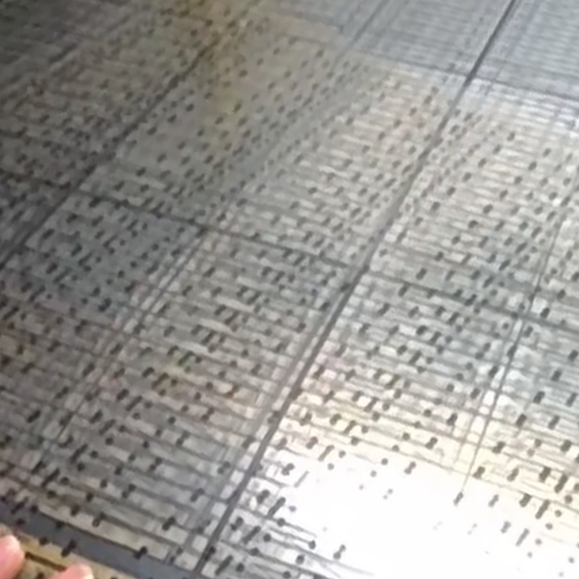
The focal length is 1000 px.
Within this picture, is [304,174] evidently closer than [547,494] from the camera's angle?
No

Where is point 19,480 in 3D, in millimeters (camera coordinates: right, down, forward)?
(-79, 56, 312)

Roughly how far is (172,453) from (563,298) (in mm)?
143

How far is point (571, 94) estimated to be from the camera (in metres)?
0.43

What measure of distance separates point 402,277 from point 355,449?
0.08 metres

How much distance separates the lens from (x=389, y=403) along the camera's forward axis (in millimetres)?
319

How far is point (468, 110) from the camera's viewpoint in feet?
1.40

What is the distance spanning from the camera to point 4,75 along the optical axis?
0.47 meters

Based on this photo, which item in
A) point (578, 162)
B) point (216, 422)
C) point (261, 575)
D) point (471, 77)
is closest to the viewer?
point (261, 575)

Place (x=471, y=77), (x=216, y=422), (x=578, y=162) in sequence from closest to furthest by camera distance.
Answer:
(x=216, y=422)
(x=578, y=162)
(x=471, y=77)

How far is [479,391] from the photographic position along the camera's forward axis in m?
0.32

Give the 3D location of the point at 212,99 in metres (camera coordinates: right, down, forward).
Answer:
(-0.034, -0.084, 0.441)

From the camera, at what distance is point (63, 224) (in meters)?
0.39

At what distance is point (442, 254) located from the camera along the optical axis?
0.36 meters

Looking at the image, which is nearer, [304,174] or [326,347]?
[326,347]

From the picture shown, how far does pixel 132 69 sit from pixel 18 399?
19.0 cm

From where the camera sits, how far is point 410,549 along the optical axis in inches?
11.17

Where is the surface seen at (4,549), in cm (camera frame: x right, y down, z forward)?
(-7.6, 7.0, 28.7)

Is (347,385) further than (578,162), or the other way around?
(578,162)

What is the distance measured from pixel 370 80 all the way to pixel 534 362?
17.4 cm

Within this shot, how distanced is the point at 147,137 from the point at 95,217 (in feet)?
0.18

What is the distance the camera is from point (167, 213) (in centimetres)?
38.7

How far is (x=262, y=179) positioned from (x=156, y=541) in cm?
15.8
